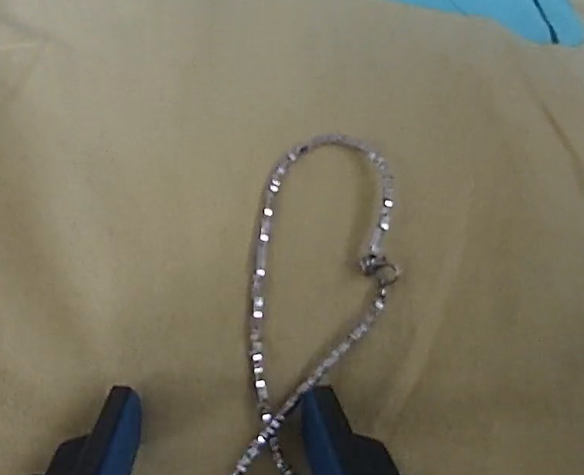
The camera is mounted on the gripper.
Let me know the depth of point (297, 114).
A) 273 millimetres
B) 153 millimetres
C) 86 millimetres
D) 487 millimetres
-> B
How far apart, point to point, are point (371, 420) and point (297, 114)?
A) 300 millimetres
B) 142 millimetres
C) 206 millimetres
D) 97 millimetres
-> D
Along the viewing direction, how far away is point (209, 417)?
A) 38 millimetres
B) 62 millimetres
C) 101 millimetres
D) 23 millimetres
-> C
I need to know which of point (371, 420) and point (568, 151) is farther from the camera.
A) point (371, 420)
B) point (568, 151)
-> B
For this image, determine the depth of point (309, 61).
A) 170 millimetres
B) 257 millimetres
C) 74 millimetres
D) 112 millimetres
-> A
How far do you reckon point (568, 151) is from point (309, 61)?
A) 152 millimetres
B) 106 millimetres
-> B
